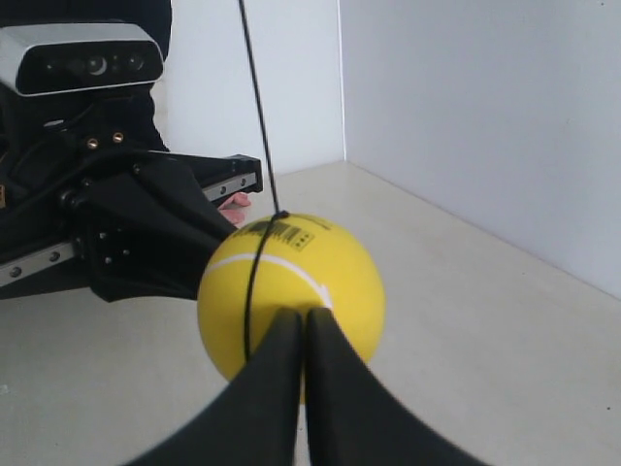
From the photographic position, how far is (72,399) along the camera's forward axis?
0.432m

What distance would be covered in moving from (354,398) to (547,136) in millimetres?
523

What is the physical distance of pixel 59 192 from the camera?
0.203m

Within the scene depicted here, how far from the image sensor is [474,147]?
629 millimetres

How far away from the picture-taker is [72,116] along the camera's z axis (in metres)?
0.210

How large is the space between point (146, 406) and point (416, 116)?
0.532 metres

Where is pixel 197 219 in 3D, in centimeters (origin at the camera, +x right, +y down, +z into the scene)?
(-4.6, 0.3, 19.7)

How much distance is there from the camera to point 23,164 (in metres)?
0.208

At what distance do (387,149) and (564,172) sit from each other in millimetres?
342

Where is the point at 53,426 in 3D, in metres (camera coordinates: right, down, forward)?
(-0.214, 0.179, 0.404)

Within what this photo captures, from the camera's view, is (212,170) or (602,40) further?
(602,40)

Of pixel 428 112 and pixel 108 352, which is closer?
pixel 108 352

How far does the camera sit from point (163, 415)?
0.404m

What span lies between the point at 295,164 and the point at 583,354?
61.7 cm

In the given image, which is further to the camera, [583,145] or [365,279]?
[583,145]

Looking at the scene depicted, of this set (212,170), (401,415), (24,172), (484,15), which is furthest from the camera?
(484,15)

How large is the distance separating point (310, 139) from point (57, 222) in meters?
0.739

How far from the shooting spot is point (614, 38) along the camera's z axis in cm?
42.6

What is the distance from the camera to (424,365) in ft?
1.411

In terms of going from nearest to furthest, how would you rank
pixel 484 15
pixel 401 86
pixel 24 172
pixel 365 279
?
pixel 365 279 < pixel 24 172 < pixel 484 15 < pixel 401 86

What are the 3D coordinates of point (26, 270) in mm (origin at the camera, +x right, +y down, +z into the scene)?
(-117, 24, 199)

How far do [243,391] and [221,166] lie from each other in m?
0.207

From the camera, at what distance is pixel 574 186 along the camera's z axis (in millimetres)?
508
